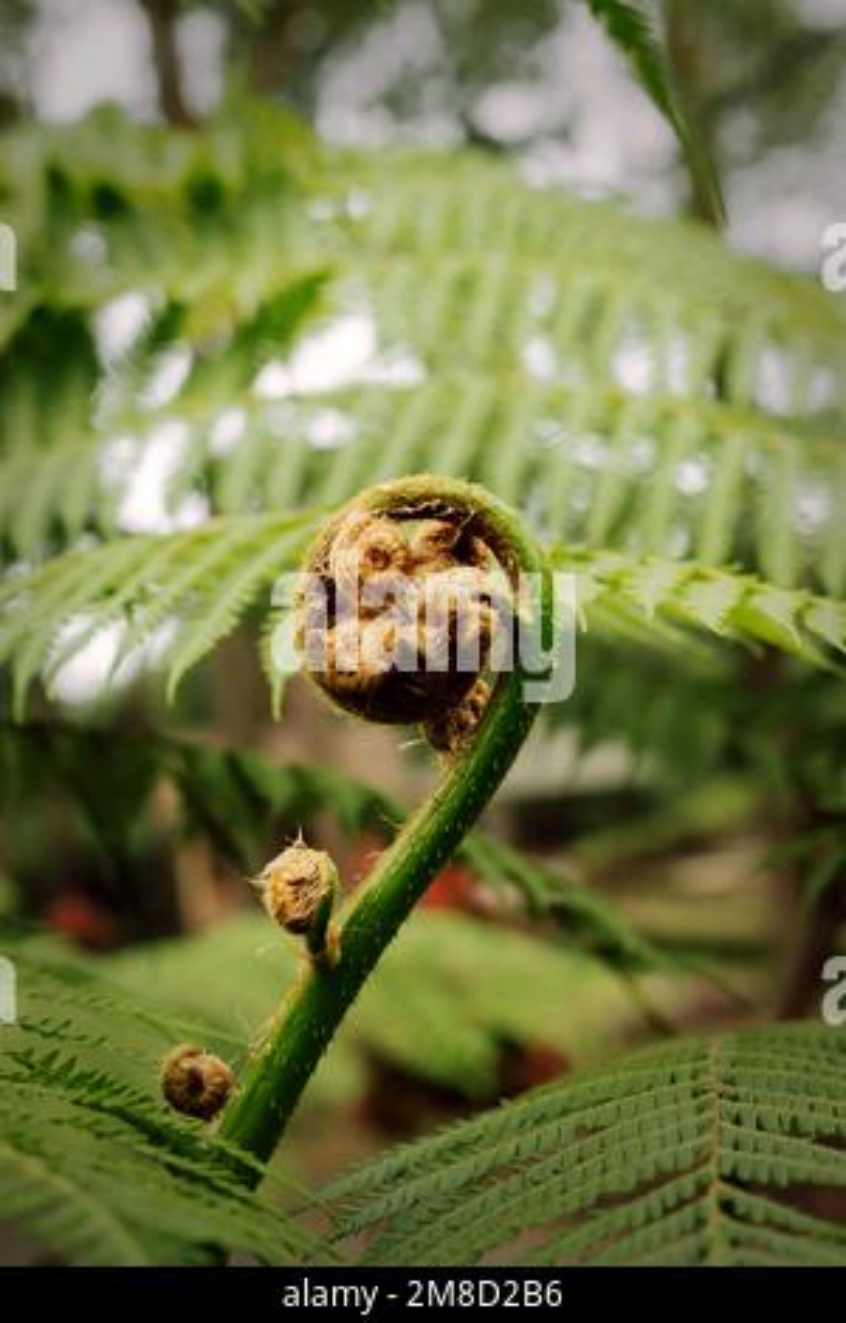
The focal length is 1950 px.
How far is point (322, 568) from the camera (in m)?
0.48
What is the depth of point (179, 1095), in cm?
46.1
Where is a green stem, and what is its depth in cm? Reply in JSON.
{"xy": [401, 856], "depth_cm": 46.4}
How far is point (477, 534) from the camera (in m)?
0.48
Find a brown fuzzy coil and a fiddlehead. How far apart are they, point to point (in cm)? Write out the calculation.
Brown fuzzy coil: pixel (399, 613), depth ≈ 46.2 cm
Fiddlehead: pixel (401, 692), depth ≈ 46.0 cm
Offset in the image plane ≈ 1.9 cm
Depth offset = 46.2 - 46.0 = 0.2 cm
Distance = √(offset in the image plane² + depth offset²) = √(1.9² + 0.2²) = 1.9 cm
